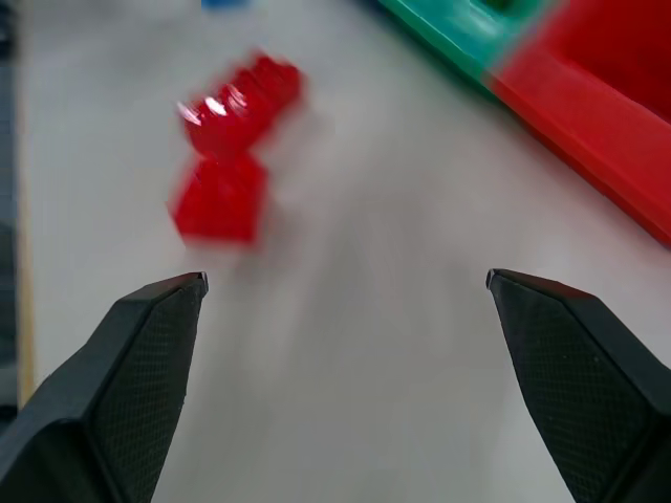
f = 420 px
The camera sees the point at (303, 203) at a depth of 7.5 in.
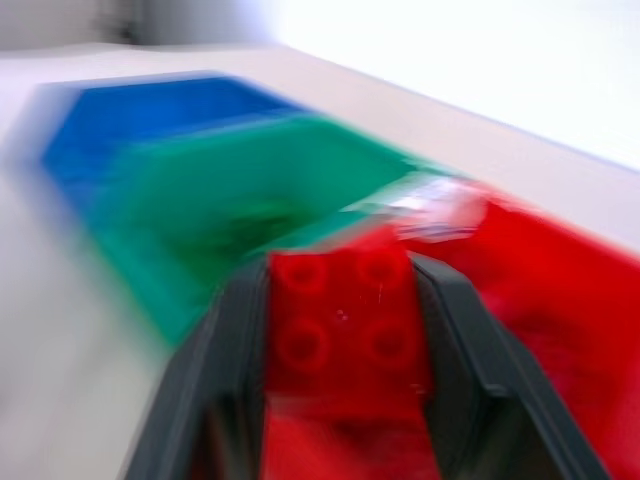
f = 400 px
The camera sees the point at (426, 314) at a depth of 2.9 in.
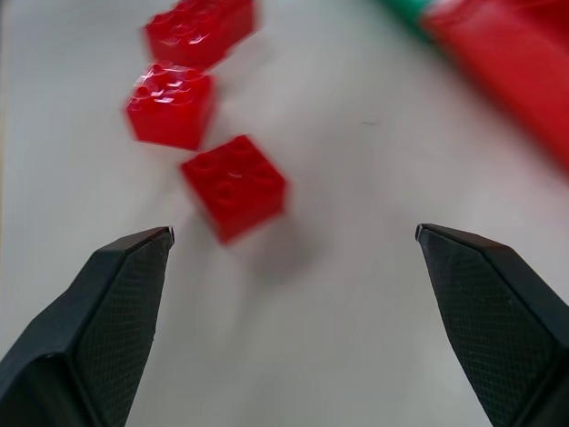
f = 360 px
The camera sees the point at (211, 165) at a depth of 5.7 in.
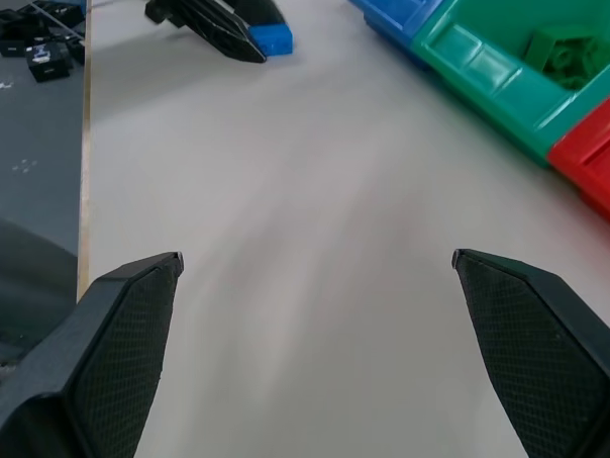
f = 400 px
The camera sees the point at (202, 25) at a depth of 11.4 in.
